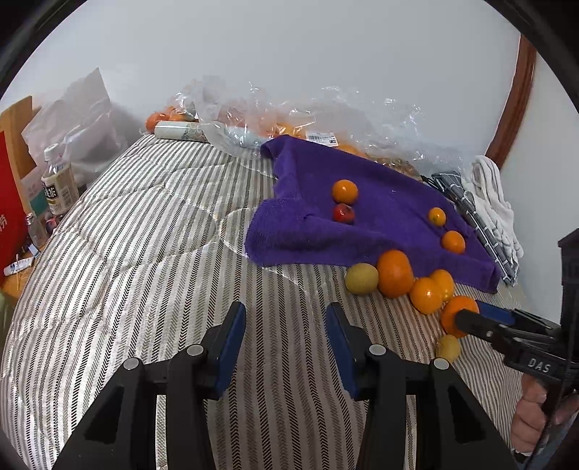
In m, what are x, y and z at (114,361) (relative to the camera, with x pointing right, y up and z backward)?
(-0.098, -0.064, -0.087)

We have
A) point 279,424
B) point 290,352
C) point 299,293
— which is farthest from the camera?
point 299,293

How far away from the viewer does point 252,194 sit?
231mm

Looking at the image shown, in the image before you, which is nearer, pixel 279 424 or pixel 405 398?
pixel 405 398

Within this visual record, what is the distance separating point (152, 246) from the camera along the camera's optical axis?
0.151 m

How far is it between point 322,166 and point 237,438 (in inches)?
12.73

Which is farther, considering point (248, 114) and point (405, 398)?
point (248, 114)

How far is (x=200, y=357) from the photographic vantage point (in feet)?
0.218

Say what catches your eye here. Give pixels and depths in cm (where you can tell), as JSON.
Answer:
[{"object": "yellow-green fruit", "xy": [361, 277], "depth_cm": 16.1}, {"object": "small red fruit", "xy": [343, 212], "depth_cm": 21.2}, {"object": "purple towel", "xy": [380, 221], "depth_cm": 25.8}, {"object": "bottle", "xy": [60, 188]}, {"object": "striped bed", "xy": [145, 260], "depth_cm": 14.1}]

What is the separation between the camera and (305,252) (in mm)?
173

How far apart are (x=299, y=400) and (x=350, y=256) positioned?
12.0 cm

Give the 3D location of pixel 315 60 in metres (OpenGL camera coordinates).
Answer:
(0.059, 0.380, -0.321)

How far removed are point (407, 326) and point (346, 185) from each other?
0.165m

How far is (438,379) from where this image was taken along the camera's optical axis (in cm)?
5.3

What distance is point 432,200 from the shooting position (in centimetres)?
35.0

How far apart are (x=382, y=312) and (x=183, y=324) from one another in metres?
0.150

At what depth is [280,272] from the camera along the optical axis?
0.554 ft

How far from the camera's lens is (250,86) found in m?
0.308
